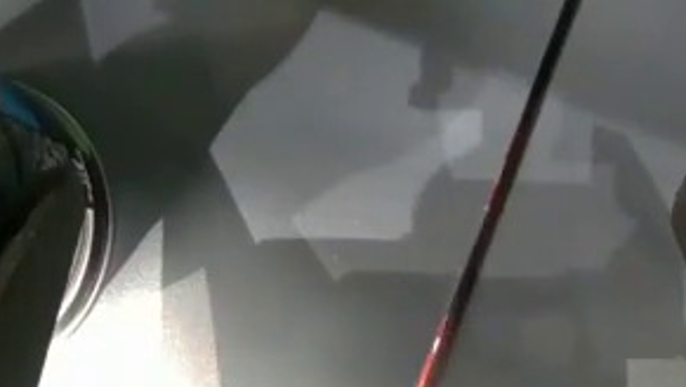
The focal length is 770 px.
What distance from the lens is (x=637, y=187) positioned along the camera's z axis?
16.0 cm

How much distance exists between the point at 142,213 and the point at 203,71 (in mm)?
34

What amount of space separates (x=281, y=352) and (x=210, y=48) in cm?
6.8

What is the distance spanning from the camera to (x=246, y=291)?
0.525 ft

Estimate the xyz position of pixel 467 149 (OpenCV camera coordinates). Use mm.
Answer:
(26, -9, 163)

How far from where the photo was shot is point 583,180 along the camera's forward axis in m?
0.161

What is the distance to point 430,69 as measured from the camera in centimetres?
16.7

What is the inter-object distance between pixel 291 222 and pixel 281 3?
0.049 m

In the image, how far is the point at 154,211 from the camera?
0.540ft

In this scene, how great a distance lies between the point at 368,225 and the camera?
0.529 feet

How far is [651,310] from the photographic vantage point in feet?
0.511

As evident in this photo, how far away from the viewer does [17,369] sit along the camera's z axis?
9.6 centimetres

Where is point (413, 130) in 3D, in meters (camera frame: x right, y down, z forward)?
(0.015, -0.013, 0.164)

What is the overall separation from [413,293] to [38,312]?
0.079 meters

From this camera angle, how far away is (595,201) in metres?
0.160

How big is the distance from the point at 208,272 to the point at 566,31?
92mm

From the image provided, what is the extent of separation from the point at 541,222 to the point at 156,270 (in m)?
0.081

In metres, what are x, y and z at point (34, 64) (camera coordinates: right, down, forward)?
(-0.069, -0.029, 0.173)
